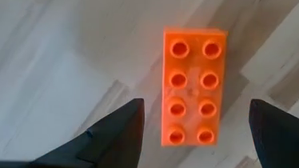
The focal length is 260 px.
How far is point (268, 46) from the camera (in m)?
0.154
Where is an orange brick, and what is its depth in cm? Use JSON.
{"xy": [193, 88], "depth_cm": 13.5}
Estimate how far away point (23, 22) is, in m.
0.140
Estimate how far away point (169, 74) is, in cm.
13.3
